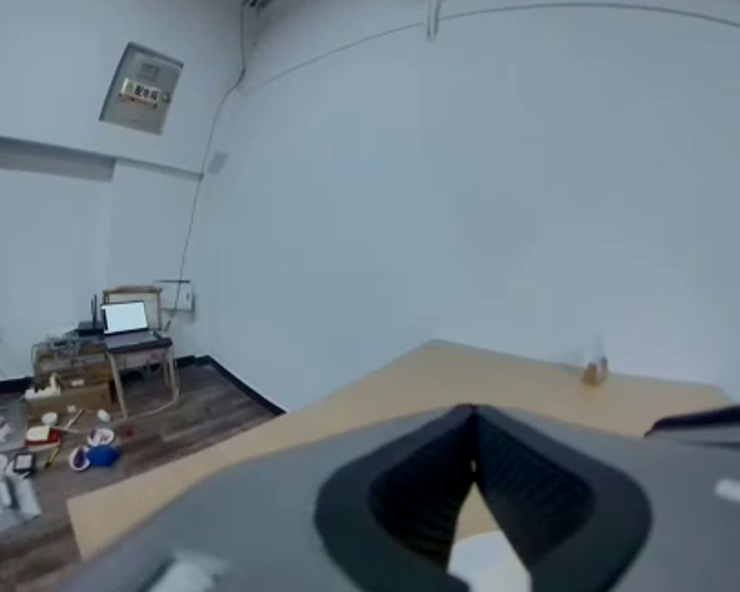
Input: Give the depth of the walls seen at 595,173 relative to the camera. (in cm) Just the number.
Output: 56.1
Input: Which has the larger depth value, the surface at 305,301 or the surface at 544,75?
Output: surface at 305,301
Input: Do you think the surface at 698,150 or the surface at 427,57 is closer to the camera?
Output: surface at 698,150
Input: Which is nearer to the camera, would you say: the surface at 352,239 or the surface at 682,97?
Output: surface at 682,97
Input: How long would a straight line from the surface at 682,97 to the walls seen at 595,173 be? (in cm) Just the number.
Output: 41.2
Input: Distance from the surface at 544,75 to the surface at 698,150? (in cm) Just the number.
Output: 55.1
